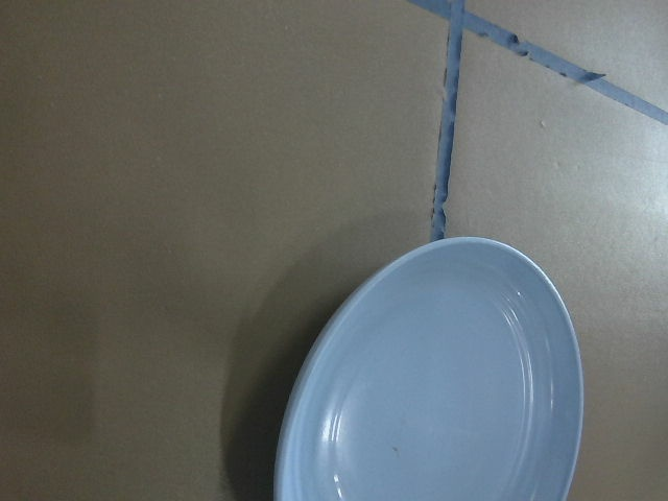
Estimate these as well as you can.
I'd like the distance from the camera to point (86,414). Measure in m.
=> About 0.172 m.
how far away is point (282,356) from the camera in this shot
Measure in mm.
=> 212 mm or so.
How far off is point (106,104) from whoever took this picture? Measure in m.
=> Around 0.172 m.
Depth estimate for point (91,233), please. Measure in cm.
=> Maybe 17.1 cm.
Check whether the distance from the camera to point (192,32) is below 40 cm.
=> yes
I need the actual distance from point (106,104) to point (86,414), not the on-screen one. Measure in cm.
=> Approximately 11.0 cm.
